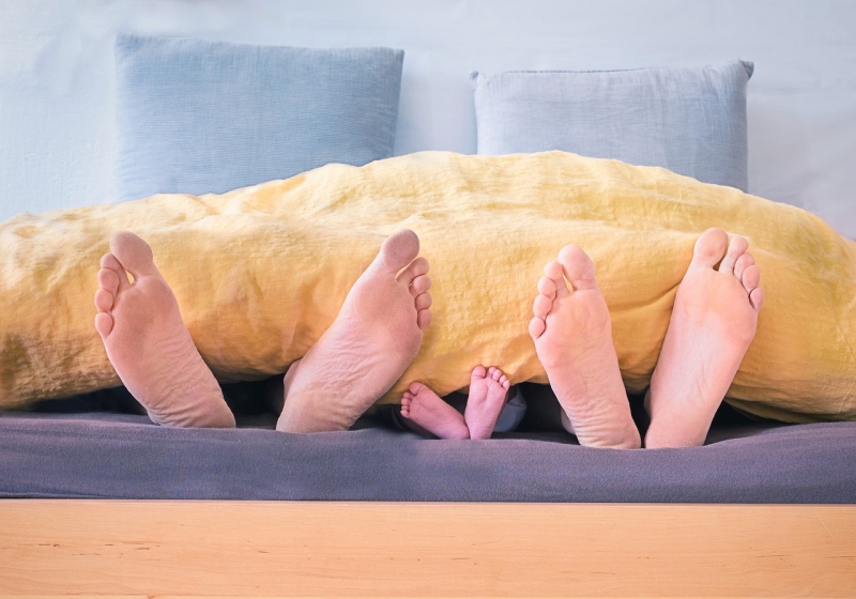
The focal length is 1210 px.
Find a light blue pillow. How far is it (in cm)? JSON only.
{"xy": [246, 112], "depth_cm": 251.3}
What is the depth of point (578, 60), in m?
2.892
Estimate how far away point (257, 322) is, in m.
1.676
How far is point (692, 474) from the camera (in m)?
1.517
